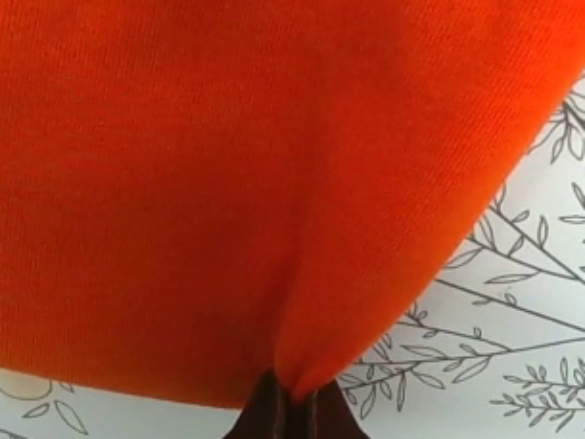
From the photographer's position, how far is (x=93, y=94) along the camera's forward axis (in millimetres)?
117

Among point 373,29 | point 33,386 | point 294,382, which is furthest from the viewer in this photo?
point 33,386

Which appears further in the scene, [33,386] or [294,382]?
[33,386]

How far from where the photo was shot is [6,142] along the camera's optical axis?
119 mm

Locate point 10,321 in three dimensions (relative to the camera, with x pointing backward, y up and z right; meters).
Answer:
(-0.129, -0.018, -0.049)

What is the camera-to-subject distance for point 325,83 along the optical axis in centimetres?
11.4

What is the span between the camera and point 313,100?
0.116 m

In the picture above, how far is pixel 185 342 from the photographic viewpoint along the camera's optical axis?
13.7 centimetres

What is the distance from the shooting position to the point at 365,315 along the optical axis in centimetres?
12.6

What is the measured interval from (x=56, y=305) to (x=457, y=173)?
71 mm

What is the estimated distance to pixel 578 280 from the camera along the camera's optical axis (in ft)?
0.440

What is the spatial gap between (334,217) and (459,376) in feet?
0.158

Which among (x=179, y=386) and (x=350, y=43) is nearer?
(x=350, y=43)

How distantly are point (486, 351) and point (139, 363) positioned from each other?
0.217 ft

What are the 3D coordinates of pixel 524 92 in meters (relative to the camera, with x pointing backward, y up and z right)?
(-0.109, 0.018, 0.033)

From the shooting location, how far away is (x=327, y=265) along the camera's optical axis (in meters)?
0.124

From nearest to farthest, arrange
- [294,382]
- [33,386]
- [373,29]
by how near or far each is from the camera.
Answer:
[373,29] → [294,382] → [33,386]

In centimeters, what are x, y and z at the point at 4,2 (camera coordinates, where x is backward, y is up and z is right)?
(-11.0, 3.0, -4.1)

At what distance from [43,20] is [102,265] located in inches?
1.59

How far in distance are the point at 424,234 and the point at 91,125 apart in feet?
0.179

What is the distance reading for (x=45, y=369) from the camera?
0.135 m

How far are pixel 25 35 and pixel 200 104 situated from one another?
2.7cm

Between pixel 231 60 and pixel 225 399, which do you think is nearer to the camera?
pixel 231 60
